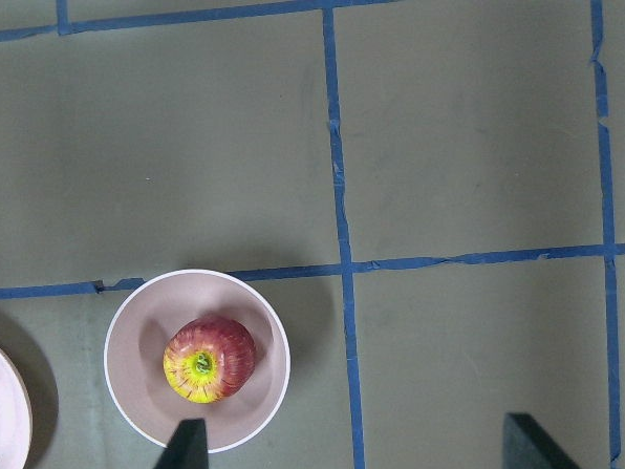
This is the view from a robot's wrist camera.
The apple within 100 millimeters of the fingers' ends?
Answer: no
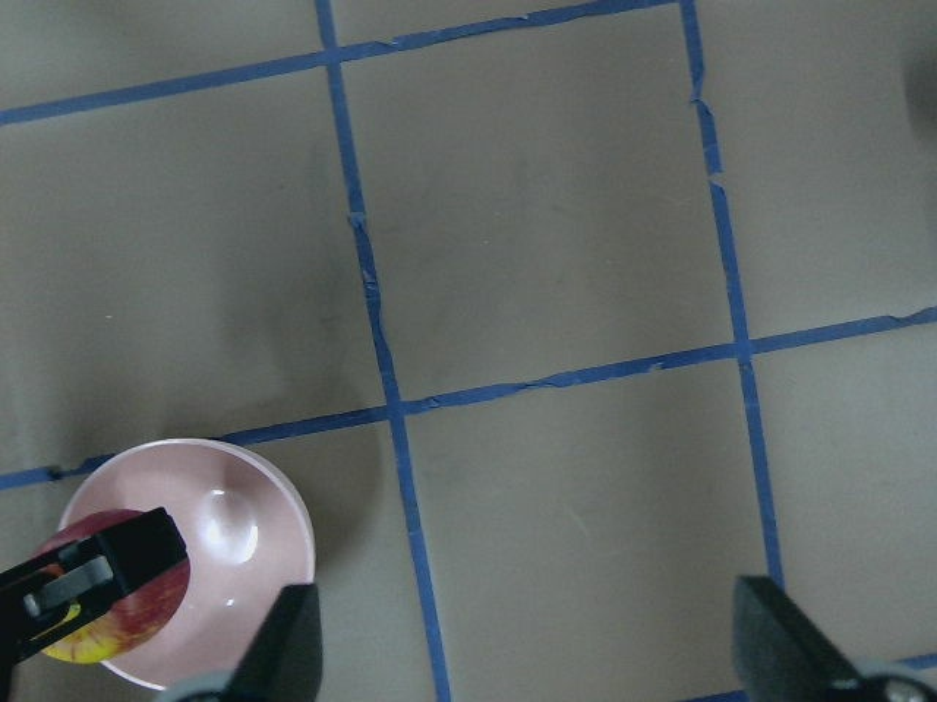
The apple within 100 millimeters of the fingers' ends?
Answer: no
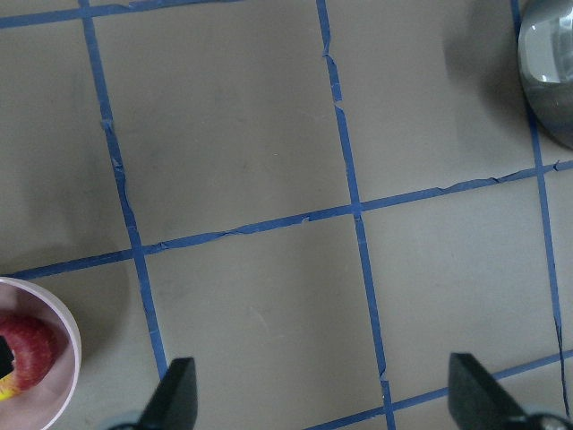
The apple within 200 millimeters of the fingers' ends?
Answer: no
